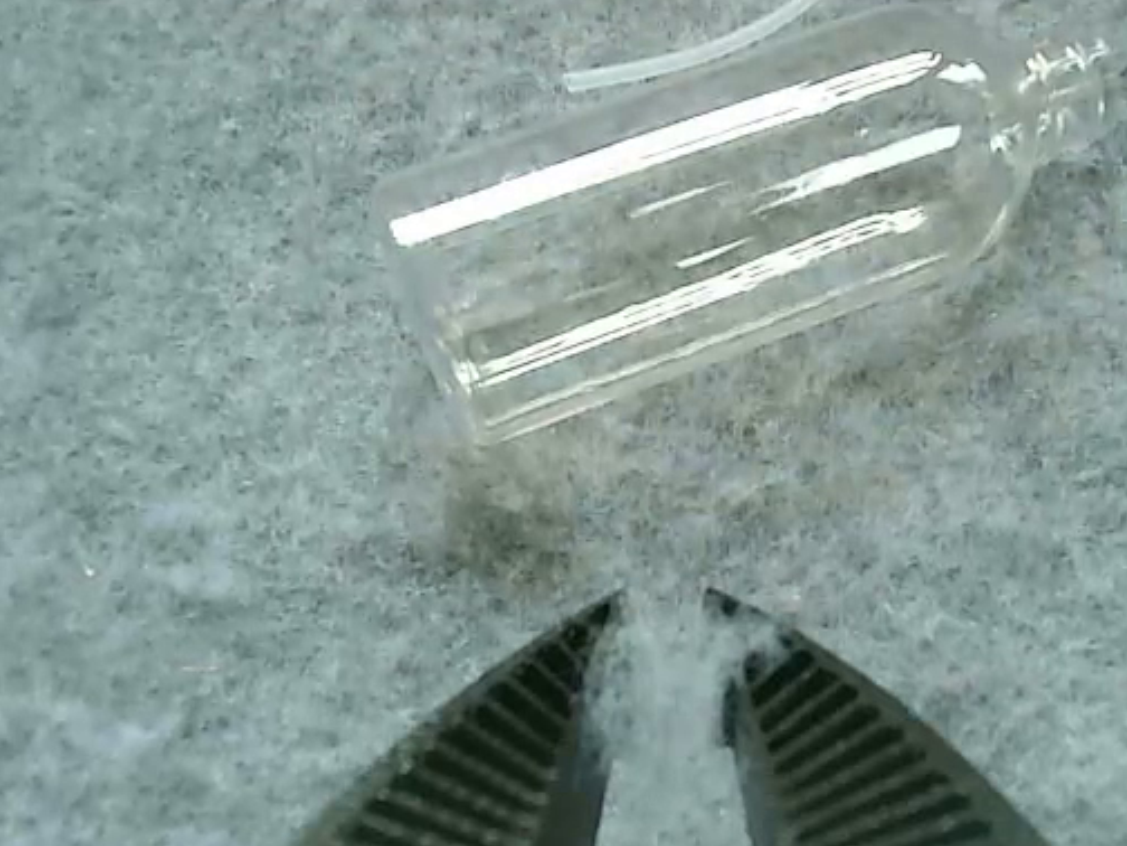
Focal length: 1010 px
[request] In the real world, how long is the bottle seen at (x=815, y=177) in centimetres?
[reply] It's about 13.2 centimeters long.
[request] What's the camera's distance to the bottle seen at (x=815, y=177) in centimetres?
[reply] 18.0 centimeters, roughly.
